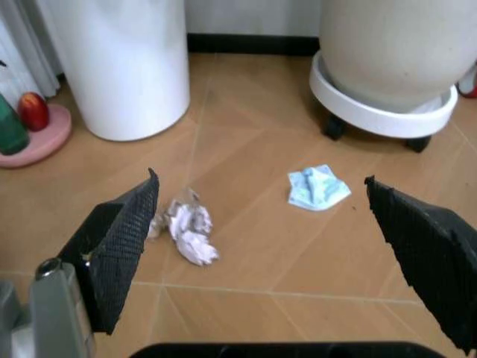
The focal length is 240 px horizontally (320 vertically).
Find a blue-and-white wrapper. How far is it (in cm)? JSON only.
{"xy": [318, 186], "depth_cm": 57.6}
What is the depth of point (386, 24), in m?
0.504
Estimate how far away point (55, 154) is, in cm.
66.5
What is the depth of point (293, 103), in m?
0.808
